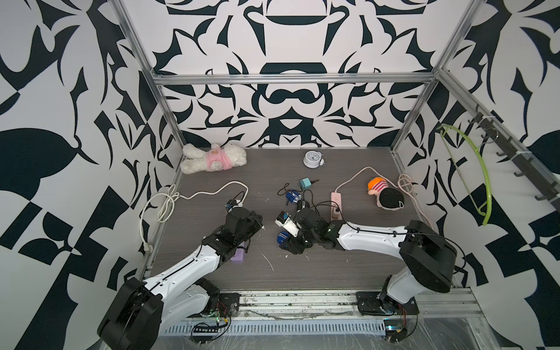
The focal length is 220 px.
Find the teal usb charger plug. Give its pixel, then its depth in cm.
(306, 182), 104.3 cm
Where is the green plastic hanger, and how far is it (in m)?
(442, 133), 0.887 m
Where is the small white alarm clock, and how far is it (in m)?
(312, 159), 1.126 m
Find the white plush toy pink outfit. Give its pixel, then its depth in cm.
(195, 160), 103.3 cm
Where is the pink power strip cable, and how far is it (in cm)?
(404, 181), 113.3 cm
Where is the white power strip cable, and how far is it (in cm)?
(147, 247), 88.9 cm
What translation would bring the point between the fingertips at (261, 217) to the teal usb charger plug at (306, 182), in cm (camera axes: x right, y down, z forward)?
19.3, -12.6, 18.5
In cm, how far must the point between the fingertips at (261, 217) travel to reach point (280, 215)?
12.6
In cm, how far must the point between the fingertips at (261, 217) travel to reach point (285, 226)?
13.0
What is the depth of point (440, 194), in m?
0.928
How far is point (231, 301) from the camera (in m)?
0.755
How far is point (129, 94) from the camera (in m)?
0.812
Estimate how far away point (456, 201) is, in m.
0.845
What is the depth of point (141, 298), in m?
0.450
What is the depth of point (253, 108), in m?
1.075
